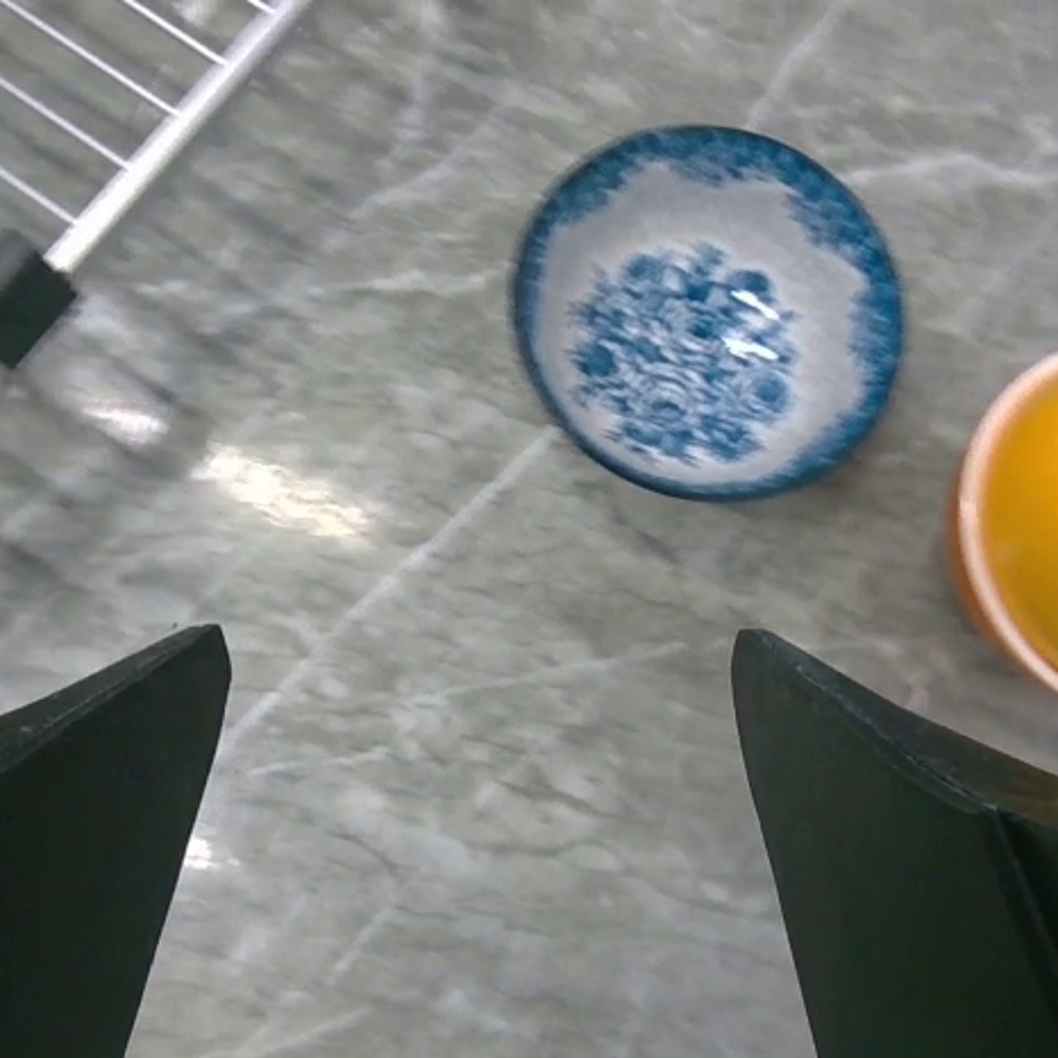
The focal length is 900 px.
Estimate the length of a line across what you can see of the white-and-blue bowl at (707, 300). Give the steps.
Physical size ~ 11.8 cm
Edge pixels: (511, 313), (902, 313)
Apparent size = 902 - 511 = 391 px
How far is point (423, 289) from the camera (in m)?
0.32
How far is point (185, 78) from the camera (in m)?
0.33
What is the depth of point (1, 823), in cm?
8.6
